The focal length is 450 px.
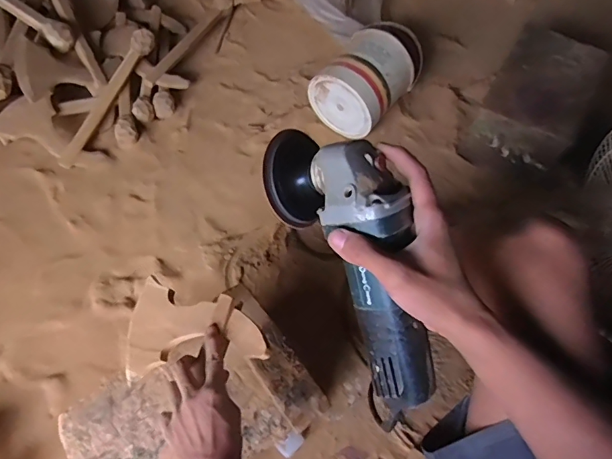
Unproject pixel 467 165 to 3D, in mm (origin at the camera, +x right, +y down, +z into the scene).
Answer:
(386, -153, 1077)

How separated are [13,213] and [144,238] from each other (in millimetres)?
292

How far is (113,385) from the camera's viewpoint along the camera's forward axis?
652 millimetres

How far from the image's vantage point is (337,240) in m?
0.377

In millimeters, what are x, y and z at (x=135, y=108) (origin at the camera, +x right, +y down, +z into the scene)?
(-406, -289, 1071)

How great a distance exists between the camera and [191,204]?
0.995m

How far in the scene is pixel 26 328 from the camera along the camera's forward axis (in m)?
0.849

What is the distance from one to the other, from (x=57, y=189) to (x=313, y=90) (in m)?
0.619

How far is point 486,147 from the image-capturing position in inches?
39.80

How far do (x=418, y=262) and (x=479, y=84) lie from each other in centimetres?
97.6

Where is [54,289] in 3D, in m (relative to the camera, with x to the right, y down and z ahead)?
(-0.495, 0.119, 0.887)

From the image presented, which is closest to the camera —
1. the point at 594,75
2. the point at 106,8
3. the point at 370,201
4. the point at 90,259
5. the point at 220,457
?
the point at 370,201

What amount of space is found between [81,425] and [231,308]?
10.81 inches

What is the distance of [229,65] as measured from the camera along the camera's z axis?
47.51 inches

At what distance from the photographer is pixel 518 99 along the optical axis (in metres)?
0.931

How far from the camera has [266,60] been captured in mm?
1216

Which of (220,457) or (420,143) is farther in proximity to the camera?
(420,143)

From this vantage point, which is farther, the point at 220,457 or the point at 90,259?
the point at 90,259

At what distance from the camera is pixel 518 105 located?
93.3 centimetres

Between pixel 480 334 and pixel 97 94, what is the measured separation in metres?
1.015

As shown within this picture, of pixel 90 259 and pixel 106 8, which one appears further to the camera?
pixel 106 8

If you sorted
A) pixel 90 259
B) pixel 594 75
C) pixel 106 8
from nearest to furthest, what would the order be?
pixel 90 259 → pixel 594 75 → pixel 106 8

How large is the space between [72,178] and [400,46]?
79.3 centimetres
